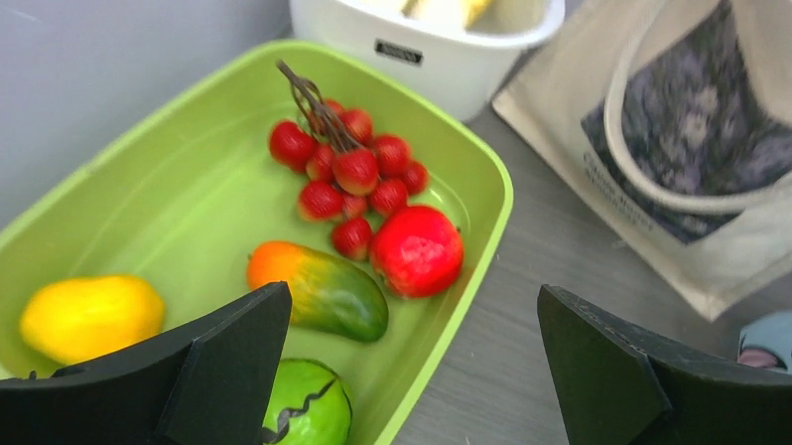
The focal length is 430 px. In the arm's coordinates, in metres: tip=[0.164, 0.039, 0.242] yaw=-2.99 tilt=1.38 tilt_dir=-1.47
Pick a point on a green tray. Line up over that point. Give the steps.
Green tray: at (162, 214)
Where the gripper would land: (345, 394)
Error right in the picture ≈ -0.169 m
Error up in the picture ≈ 0.141 m
Picture right, in the arm's axes = (cos(yaw), sin(yaw)) = (cos(-2.99), sin(-2.99)) = (-0.989, -0.151)
Picture up, in the arm's axes = (-sin(yaw), cos(yaw)) = (0.151, -0.989)
Move = error right * picture right + error up * picture up = -0.169 * (-0.989, -0.151) + 0.141 * (0.151, -0.989) = (0.188, -0.114) m
Target = tip + move = (0.164, 0.039) + (0.188, -0.114) = (0.352, -0.075) m
Distance to move = sqrt(0.188^2 + (-0.114)^2) = 0.220 m
Lined up before the move (within 0.02 m)? 0.220 >= 0.02, so no
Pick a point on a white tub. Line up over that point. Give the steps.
White tub: at (451, 65)
Where the gripper would land: (345, 394)
Error right in the picture ≈ 0.068 m
Error up in the picture ≈ 0.287 m
Picture right, in the arm's axes = (cos(yaw), sin(yaw)) = (cos(-2.99), sin(-2.99)) = (-0.989, -0.151)
Picture up, in the arm's axes = (-sin(yaw), cos(yaw)) = (0.151, -0.989)
Move = error right * picture right + error up * picture up = 0.068 * (-0.989, -0.151) + 0.287 * (0.151, -0.989) = (-0.024, -0.294) m
Target = tip + move = (0.164, 0.039) + (-0.024, -0.294) = (0.140, -0.255) m
Distance to move = sqrt((-0.024)^2 + (-0.294)^2) = 0.295 m
Lined up before the move (within 0.02 m)? 0.295 >= 0.02, so no
